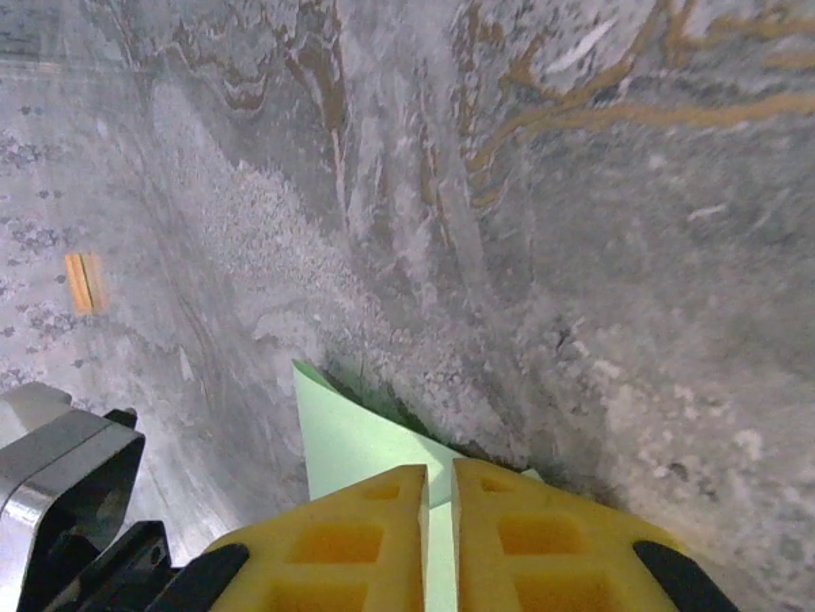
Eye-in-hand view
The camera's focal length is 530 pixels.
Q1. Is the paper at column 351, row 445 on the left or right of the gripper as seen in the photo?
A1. Left, no doubt.

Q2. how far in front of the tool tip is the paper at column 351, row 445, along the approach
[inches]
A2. 1.1 in more.

